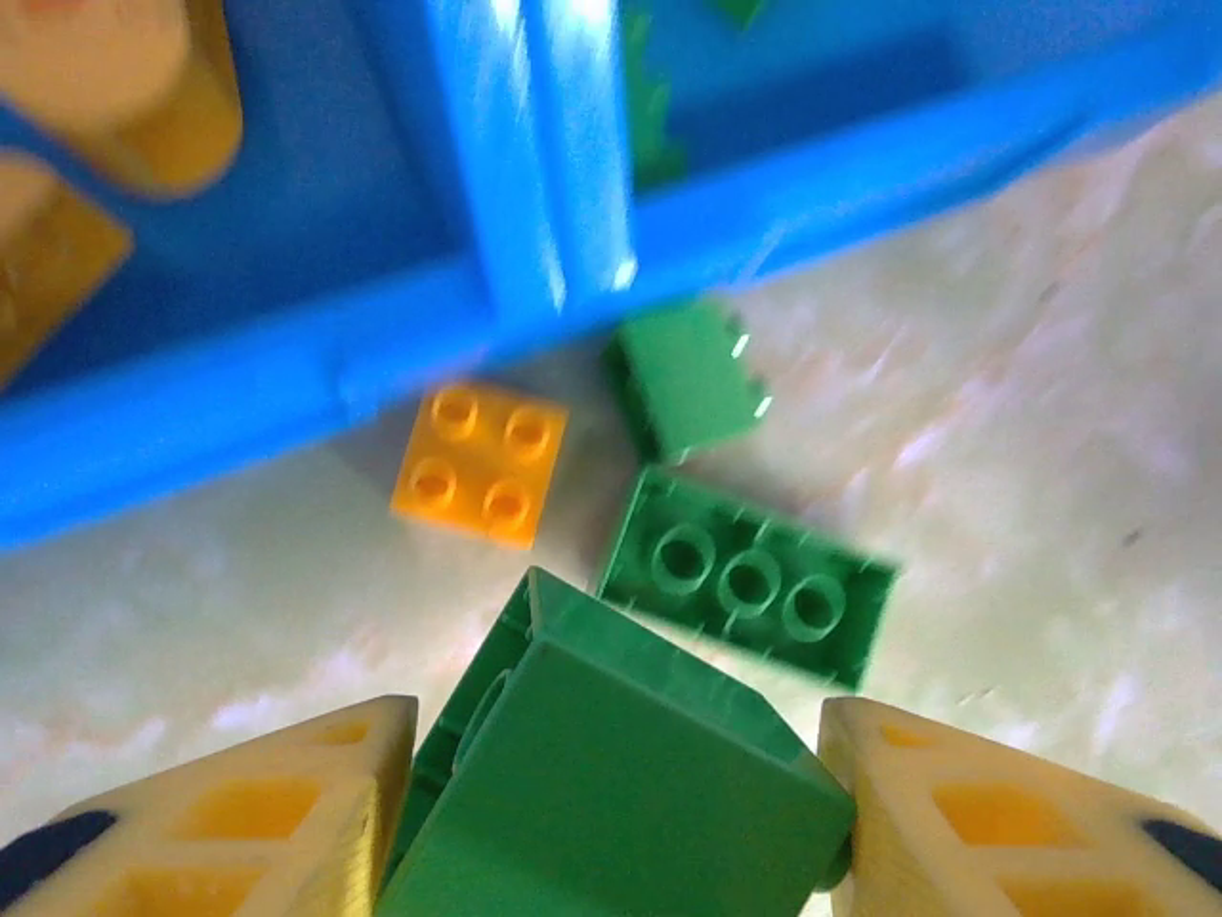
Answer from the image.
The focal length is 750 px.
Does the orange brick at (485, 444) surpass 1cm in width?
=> yes
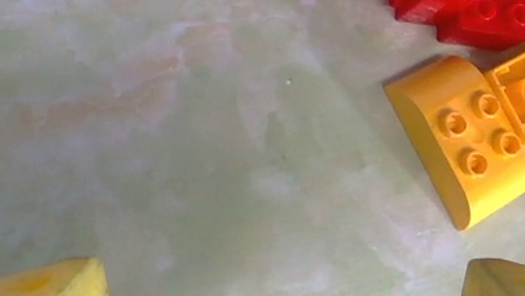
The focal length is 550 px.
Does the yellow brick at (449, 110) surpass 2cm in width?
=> yes
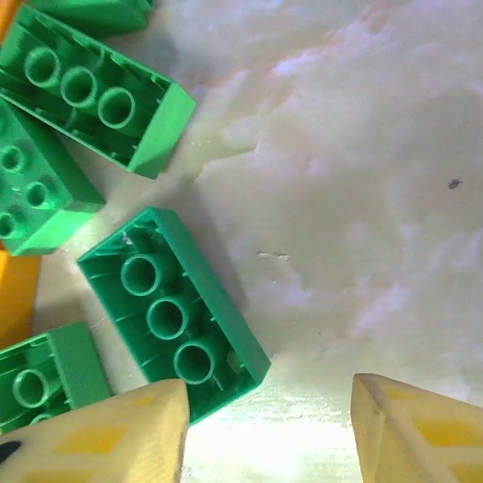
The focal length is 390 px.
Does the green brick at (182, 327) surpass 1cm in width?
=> yes
